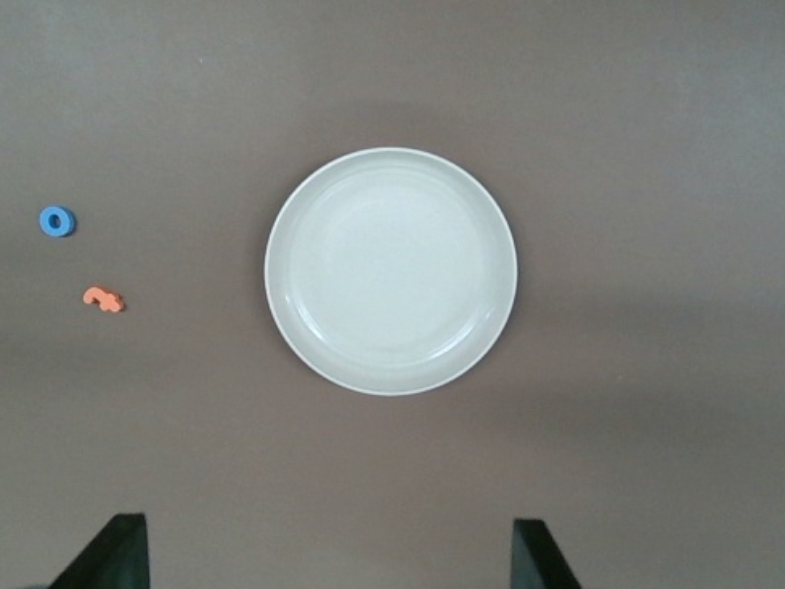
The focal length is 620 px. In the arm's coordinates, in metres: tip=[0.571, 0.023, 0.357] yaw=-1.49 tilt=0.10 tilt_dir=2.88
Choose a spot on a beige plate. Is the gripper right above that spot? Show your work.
Beige plate: at (389, 273)
Spot straight below the gripper: (373, 287)
Offset right in the image ≈ 0.013 m
Offset up in the image ≈ 0.012 m
Image right, in the arm's axes = (cos(yaw), sin(yaw)) = (cos(-1.49), sin(-1.49)) = (0.081, -0.997)
Image up, in the arm's axes = (-sin(yaw), cos(yaw)) = (0.997, 0.081)
Move = offset right * image right + offset up * image up = 0.013 * (0.081, -0.997) + 0.012 * (0.997, 0.081) = (0.013, -0.012) m
Goal = tip + move = (0.571, 0.023) + (0.013, -0.012) = (0.584, 0.011) m
Distance to move = sqrt(0.013^2 + (-0.012)^2) = 0.018 m
Lined up (within 0.02 m)? 0.018 < 0.02, so yes
